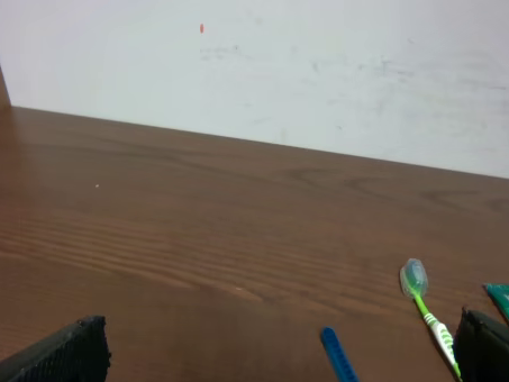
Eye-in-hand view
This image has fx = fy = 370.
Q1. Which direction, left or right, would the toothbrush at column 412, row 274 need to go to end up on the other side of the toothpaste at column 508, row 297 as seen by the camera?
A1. right

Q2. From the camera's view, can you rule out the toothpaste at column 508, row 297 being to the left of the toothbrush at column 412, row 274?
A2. yes

